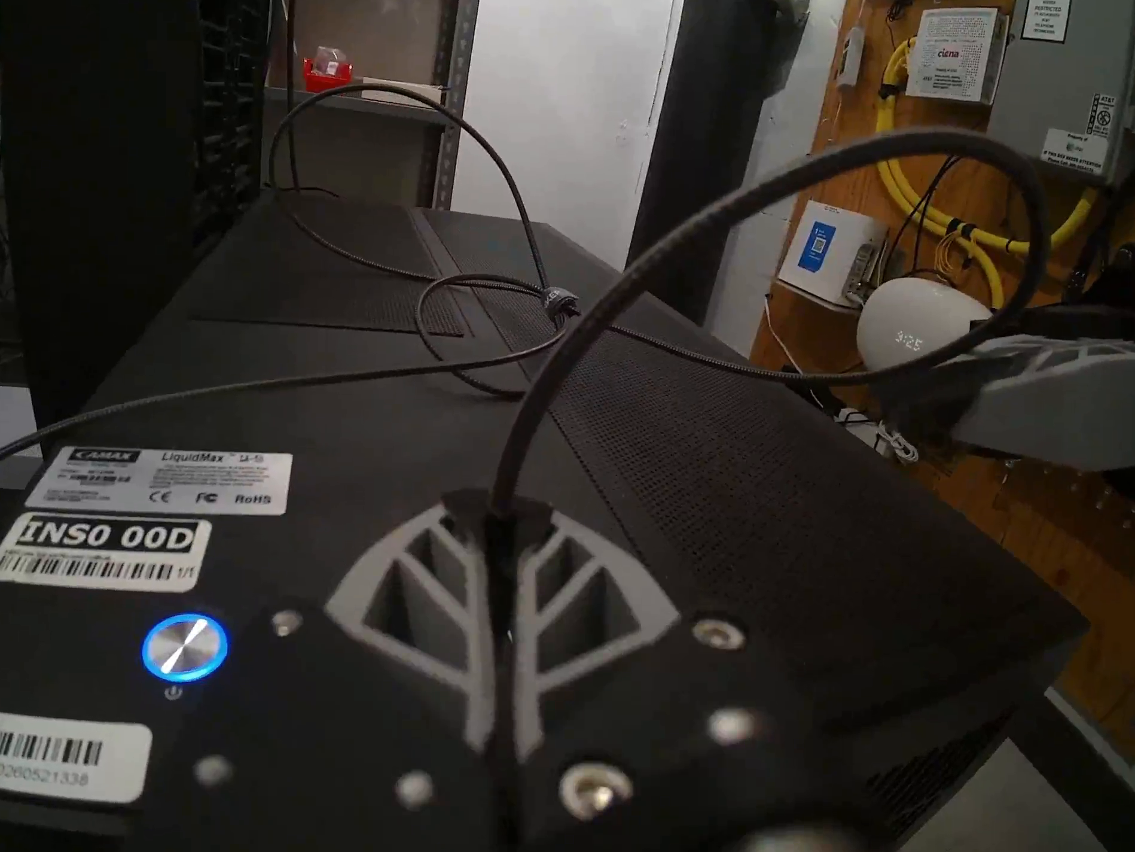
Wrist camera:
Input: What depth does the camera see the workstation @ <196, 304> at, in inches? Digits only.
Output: 11.2
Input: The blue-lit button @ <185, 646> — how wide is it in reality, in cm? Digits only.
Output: 1.8
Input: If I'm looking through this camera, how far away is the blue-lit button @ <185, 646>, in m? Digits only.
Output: 0.113
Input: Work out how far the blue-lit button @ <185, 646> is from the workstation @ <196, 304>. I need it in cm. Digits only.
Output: 21.1
